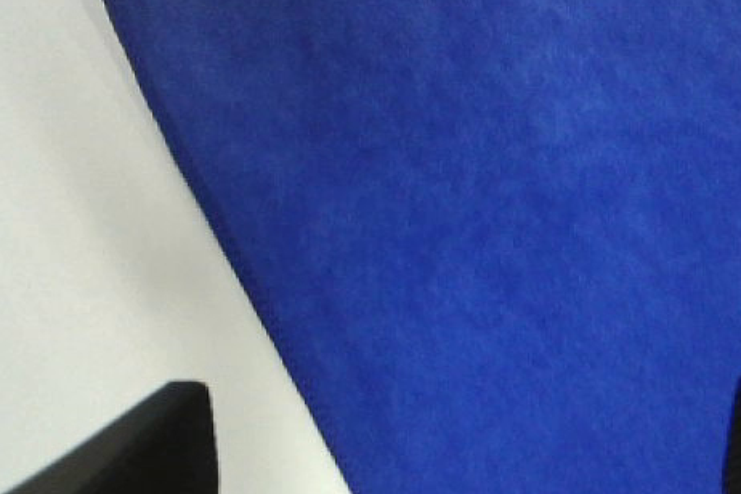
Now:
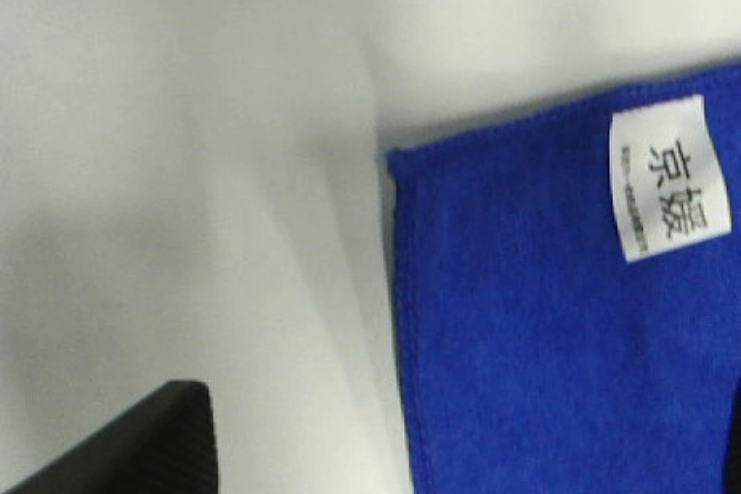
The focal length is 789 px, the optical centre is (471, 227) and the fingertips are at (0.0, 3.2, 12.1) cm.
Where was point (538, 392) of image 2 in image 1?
[247, 91]
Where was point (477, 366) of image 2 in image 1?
[198, 78]
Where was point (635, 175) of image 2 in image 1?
out of view
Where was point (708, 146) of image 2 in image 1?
out of view
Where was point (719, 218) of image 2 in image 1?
out of view
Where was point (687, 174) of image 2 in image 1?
out of view
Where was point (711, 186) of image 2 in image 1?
out of view
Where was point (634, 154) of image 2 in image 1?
out of view
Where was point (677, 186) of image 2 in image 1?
out of view
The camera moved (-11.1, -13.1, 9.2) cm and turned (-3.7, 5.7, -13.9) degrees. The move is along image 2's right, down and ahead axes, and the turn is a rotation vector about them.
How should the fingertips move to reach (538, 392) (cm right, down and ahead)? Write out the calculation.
Match in image 1: (247, 91)
Lens distortion: small
With the camera's turn undone = (247, 91) rotated by (3.7, -5.7, 13.9) degrees = (204, -29)
Disparity in y = -29 - 392 = -421 px
Pixels from centre = -29 - 227 = -256 px
Depth = (focal length * move down - pixels from centre * move ahead) / disparity = (789 * (-13.1) - (-256) * 9.2) / (-421) = (-10335.9 - (-2355.2)) / (-421) = -7980.7 / (-421) = 19.0 cm
Right of the camera = (x - centre x) * depth / focal length = (538 - 471) * 19.0 / 789 = 1.6 cm
Down from the camera = (y - centre y) * depth / focal length = (392 - 227) * 19.0 / 789 = 4.0 cm
From the fingertips = (right, down, depth) - fingertips = (1.6, 4.0, 19.0) - (0.0, 3.2, 12.1) = (1.6, 0.8, 6.9) cm
Between the fingers? no
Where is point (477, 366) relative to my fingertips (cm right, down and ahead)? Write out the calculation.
Match in image 1: (198, 78)
Lens distortion: small
With the camera's turn undone = (198, 78) rotated by (3.7, -5.7, 13.9) degrees = (155, -57)
Disparity in y = -57 - 366 = -423 px
Pixels from centre = -57 - 227 = -284 px
Depth = (focal length * move down - pixels from centre * move ahead) / disparity = (789 * (-13.1) - (-284) * 9.2) / (-423) = (-10335.9 - (-2612.8)) / (-423) = -7723.1 / (-423) = 18.3 cm
Right of the camera = (x - centre x) * depth / focal length = (477 - 471) * 18.3 / 789 = 0.1 cm
Down from the camera = (y - centre y) * depth / focal length = (366 - 227) * 18.3 / 789 = 3.2 cm
From the fingertips = (right, down, depth) - fingertips = (0.1, 3.2, 18.3) - (0.0, 3.2, 12.1) = (0.1, 0.0, 6.2) cm
Between the fingers? no
